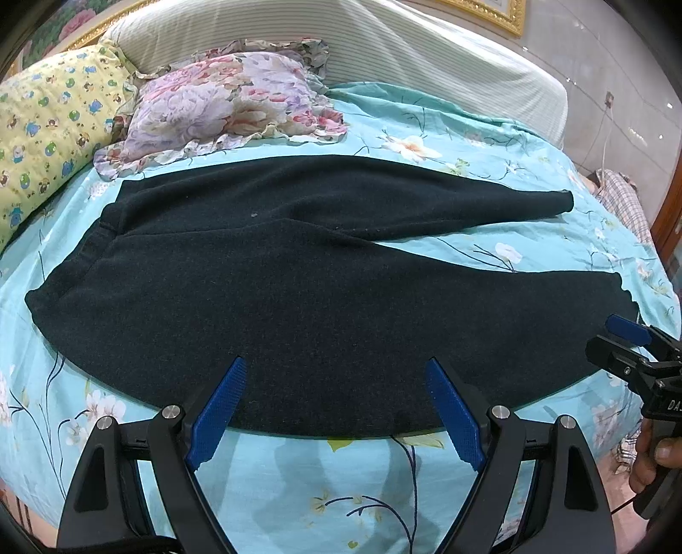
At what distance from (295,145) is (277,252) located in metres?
0.254

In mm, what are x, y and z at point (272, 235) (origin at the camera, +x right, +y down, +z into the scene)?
(-51, -43, 210)

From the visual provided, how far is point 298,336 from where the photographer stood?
159 mm

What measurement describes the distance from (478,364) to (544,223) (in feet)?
0.907

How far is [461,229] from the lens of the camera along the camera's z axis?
26.3cm

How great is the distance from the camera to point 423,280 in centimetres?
19.9

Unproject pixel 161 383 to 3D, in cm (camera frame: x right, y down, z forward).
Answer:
(-10.5, 5.9, 12.7)

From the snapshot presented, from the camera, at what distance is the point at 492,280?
0.206 metres

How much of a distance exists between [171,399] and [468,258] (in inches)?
10.62

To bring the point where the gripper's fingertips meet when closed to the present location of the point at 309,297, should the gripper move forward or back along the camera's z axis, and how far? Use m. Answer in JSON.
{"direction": "forward", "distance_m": 0.048}

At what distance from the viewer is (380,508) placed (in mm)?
103

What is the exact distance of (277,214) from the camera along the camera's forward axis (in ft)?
0.748

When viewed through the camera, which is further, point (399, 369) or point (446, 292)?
point (446, 292)

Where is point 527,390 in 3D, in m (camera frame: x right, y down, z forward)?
(0.136, 0.073, 0.138)

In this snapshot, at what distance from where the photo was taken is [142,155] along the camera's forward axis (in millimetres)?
325

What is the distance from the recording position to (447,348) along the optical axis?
160mm

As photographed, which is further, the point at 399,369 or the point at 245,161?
the point at 245,161

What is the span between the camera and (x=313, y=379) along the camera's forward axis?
0.142 m

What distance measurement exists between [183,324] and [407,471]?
0.165 meters

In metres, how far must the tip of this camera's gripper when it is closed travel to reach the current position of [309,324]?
0.039

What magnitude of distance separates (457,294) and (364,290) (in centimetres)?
7.6

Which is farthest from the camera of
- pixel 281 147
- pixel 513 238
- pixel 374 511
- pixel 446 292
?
pixel 281 147

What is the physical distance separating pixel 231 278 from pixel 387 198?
0.185 m

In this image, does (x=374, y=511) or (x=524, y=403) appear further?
(x=524, y=403)

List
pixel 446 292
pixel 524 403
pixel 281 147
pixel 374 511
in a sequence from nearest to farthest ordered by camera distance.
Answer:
pixel 374 511, pixel 524 403, pixel 446 292, pixel 281 147

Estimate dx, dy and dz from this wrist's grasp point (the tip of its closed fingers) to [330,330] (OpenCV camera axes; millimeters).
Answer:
(-2, -8, 33)

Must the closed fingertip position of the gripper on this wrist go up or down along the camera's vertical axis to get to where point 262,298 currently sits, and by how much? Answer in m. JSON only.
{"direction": "up", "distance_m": 0.027}
